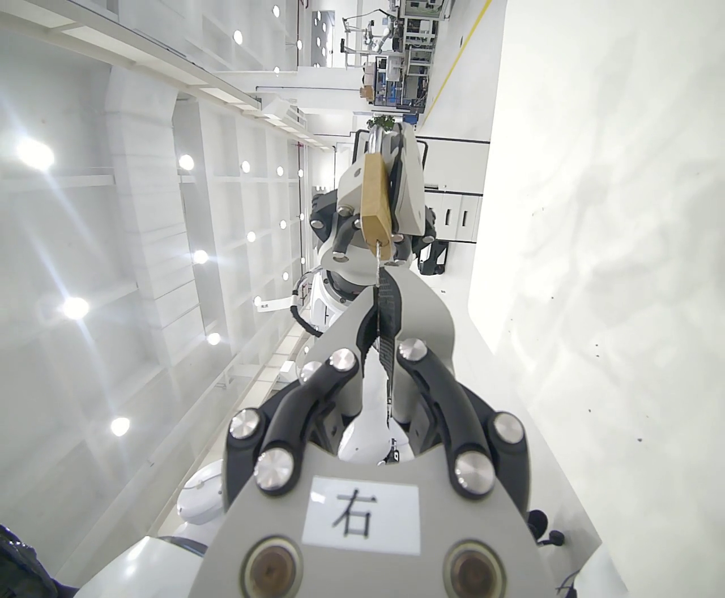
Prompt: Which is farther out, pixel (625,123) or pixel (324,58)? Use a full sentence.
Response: Of pixel (625,123) and pixel (324,58), the one sitting further away is pixel (324,58).

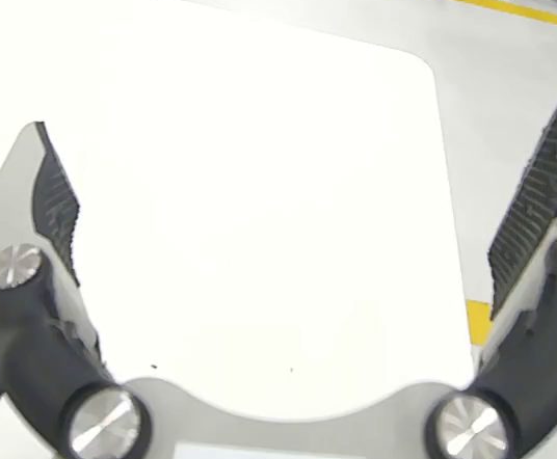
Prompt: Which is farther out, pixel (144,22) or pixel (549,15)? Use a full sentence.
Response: Of pixel (144,22) and pixel (549,15), the one sitting further away is pixel (549,15).

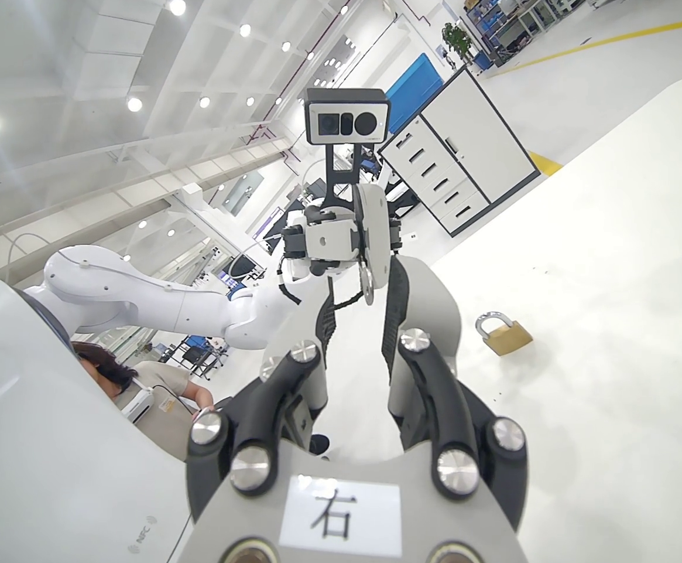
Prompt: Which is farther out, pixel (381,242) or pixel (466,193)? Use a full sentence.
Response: Of pixel (381,242) and pixel (466,193), the one sitting further away is pixel (466,193).

